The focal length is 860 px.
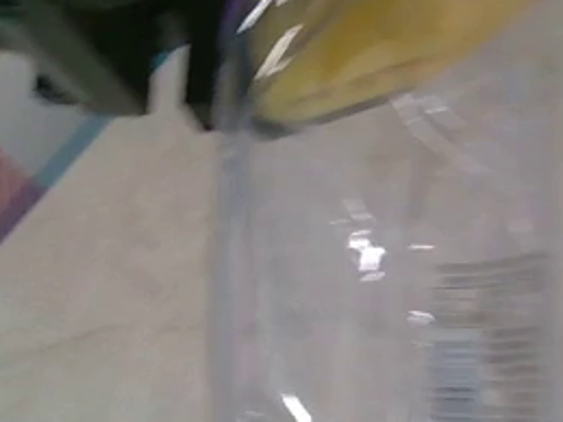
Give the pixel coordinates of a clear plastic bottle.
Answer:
(392, 386)

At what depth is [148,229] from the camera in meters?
0.574

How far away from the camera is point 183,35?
0.189 m

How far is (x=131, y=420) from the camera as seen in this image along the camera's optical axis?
46.7 cm

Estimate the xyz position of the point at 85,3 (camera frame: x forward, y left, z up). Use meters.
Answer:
(0.127, 0.027, 0.029)

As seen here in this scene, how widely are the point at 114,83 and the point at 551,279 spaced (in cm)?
26.8

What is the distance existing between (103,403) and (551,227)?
0.872 ft

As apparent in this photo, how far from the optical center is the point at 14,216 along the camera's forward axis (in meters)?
0.744

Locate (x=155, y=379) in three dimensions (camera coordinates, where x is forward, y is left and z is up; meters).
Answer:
(0.477, 0.068, -0.093)

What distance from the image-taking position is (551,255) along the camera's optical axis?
38.1 cm

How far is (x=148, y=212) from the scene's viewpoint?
0.588 meters

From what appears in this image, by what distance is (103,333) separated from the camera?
1.737ft

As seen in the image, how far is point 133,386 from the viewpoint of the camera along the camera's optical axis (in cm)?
48.3

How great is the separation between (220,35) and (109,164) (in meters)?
0.494
